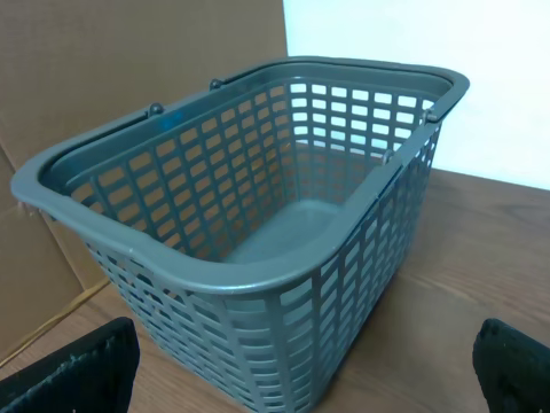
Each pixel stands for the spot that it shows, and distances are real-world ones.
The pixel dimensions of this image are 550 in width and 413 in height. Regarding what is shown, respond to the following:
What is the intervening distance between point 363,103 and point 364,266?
27.9cm

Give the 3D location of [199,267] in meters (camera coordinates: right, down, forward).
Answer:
(-0.040, 0.033, 0.202)

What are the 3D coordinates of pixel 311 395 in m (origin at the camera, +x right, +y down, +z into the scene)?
(0.036, 0.186, 0.365)

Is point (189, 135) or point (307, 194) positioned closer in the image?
point (189, 135)

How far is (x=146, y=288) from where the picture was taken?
305 millimetres

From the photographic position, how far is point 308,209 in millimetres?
670

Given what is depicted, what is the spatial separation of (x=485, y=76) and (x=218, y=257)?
0.569 meters

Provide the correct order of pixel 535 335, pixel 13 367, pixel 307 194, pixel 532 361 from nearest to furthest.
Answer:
pixel 532 361, pixel 535 335, pixel 13 367, pixel 307 194

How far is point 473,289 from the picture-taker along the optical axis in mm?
508

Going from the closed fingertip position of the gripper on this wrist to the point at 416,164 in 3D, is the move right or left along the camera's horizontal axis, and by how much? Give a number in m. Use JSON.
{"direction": "right", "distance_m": 0.136}

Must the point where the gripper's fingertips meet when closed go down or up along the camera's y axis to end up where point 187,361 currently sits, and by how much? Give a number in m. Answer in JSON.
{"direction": "down", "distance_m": 0.137}

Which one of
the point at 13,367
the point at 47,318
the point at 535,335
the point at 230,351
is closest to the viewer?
the point at 230,351

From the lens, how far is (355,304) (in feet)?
1.216

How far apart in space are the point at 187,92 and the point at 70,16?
20.5 cm

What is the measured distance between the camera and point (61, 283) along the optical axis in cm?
55.2

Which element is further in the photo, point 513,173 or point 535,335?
point 513,173

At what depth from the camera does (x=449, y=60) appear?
2.199 ft

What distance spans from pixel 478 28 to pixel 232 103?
18.04 inches

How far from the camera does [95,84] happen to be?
515mm

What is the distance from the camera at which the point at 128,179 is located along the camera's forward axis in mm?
413

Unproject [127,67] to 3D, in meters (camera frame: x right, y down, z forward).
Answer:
(-0.209, -0.199, 0.547)

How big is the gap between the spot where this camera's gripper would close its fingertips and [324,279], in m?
0.166

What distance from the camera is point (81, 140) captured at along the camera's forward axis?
37.4 cm

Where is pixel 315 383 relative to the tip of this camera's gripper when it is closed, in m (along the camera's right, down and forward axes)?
(0.034, 0.139, 0.264)

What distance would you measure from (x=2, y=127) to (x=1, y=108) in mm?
22

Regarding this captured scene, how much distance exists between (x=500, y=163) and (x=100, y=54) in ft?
2.359
